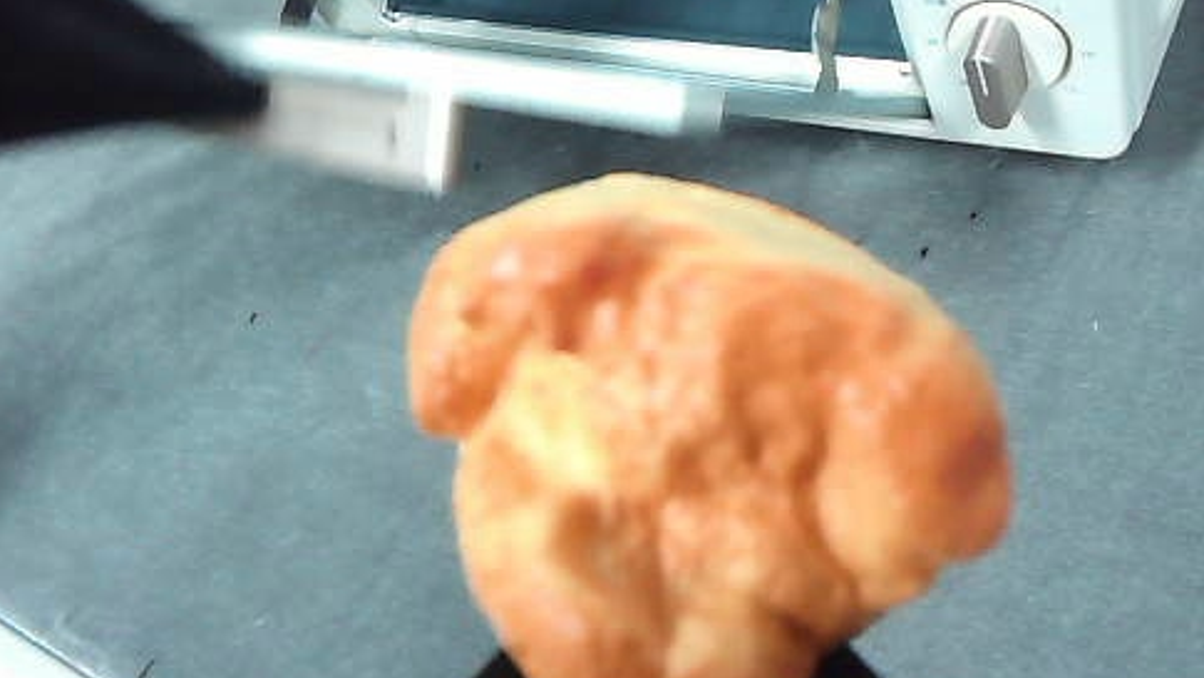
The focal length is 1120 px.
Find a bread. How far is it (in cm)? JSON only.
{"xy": [698, 445], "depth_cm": 8.0}
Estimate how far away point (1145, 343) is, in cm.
35.6
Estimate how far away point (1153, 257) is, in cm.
37.1
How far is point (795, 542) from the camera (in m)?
0.080
